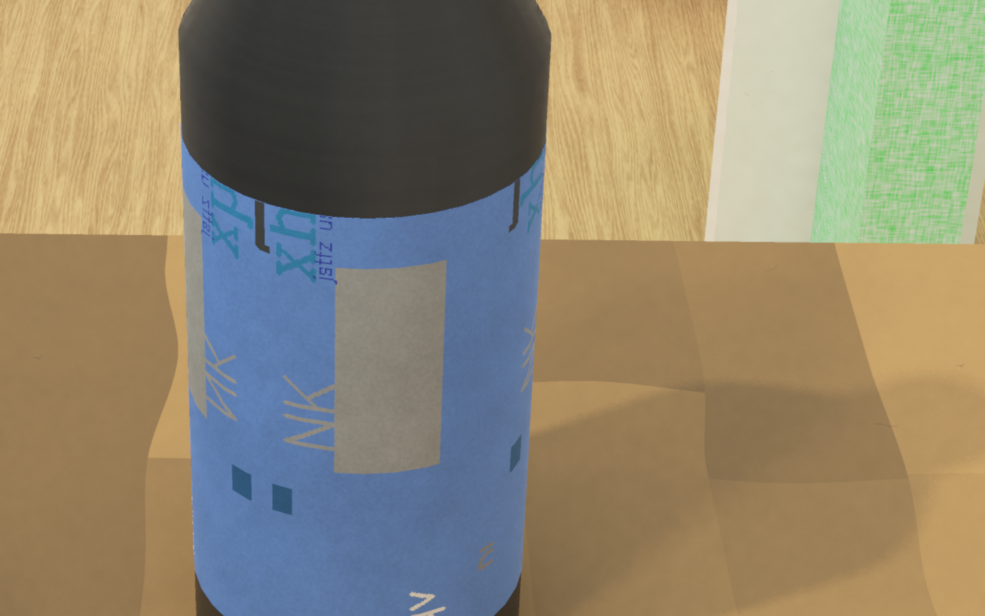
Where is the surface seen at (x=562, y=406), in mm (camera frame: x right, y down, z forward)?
(17, 24, 614)

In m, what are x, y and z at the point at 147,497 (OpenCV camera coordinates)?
(-0.077, 0.043, 0.578)

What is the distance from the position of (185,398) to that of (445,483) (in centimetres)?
13.4

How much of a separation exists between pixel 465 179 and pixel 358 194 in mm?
20

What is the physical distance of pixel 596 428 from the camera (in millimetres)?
607

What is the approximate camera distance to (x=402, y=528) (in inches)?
19.52

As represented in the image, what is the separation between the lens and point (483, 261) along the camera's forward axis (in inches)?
18.57

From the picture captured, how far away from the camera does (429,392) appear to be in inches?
18.91

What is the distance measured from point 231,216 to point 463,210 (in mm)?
42

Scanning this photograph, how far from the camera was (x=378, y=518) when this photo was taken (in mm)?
493

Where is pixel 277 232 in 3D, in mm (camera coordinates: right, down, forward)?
(-39, -13, 462)

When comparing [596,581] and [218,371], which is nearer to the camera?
[218,371]

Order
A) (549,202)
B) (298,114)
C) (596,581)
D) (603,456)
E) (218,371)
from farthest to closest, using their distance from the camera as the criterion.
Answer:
(549,202) > (603,456) > (596,581) > (218,371) > (298,114)

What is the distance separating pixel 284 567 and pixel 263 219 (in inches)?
3.06

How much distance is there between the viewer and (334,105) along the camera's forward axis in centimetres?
44.6

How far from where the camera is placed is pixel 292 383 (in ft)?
1.57

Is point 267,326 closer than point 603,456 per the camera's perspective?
Yes

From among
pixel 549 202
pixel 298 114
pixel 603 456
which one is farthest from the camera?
pixel 549 202

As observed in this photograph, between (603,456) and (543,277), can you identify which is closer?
(603,456)

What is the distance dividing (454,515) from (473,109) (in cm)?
8.9

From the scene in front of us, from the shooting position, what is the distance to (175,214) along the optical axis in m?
2.31

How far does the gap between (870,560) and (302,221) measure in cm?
17.6

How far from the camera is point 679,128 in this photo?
248.6 centimetres
